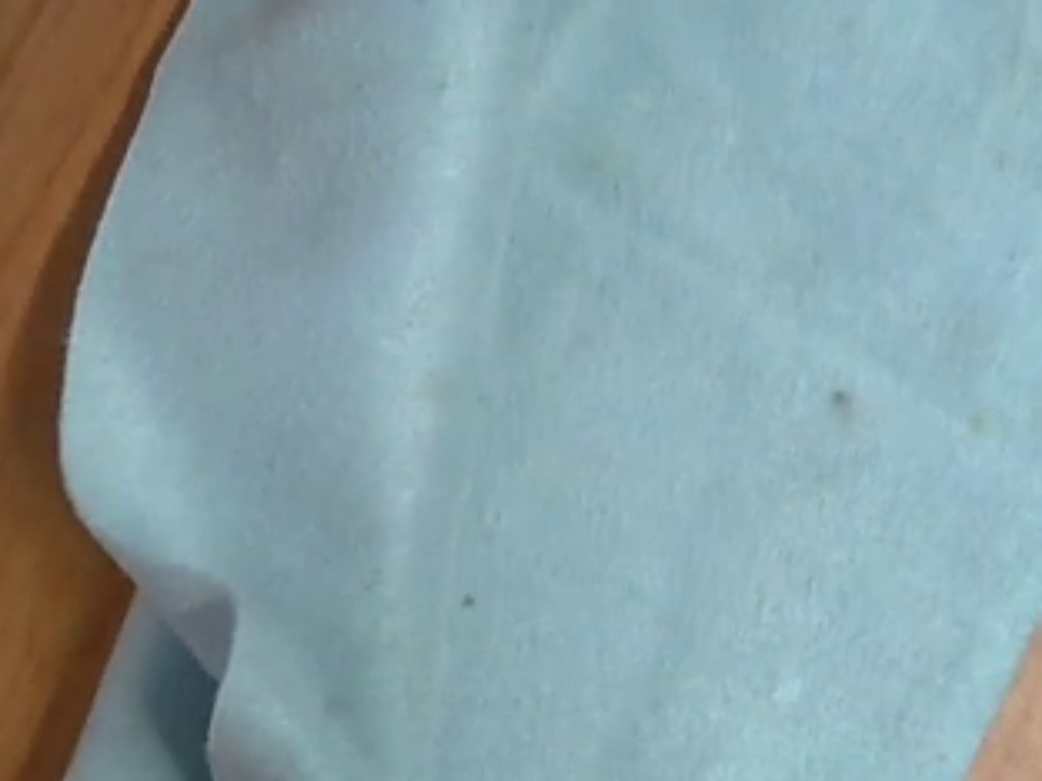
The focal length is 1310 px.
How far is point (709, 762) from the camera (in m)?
0.109
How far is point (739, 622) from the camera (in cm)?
11.0
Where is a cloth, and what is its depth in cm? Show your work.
Position in the image: (689, 325)
Opposite edges: (98, 238), (1022, 650)
Size in the image = sqrt((1022 - 98)^2 + (650 - 238)^2) = 1012 px
Physical size: about 8.6 cm
Distance from the camera = focal length * physical size / size in the image = 1310 * 8.6 / 1012 = 11.1 cm
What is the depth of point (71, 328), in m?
0.112
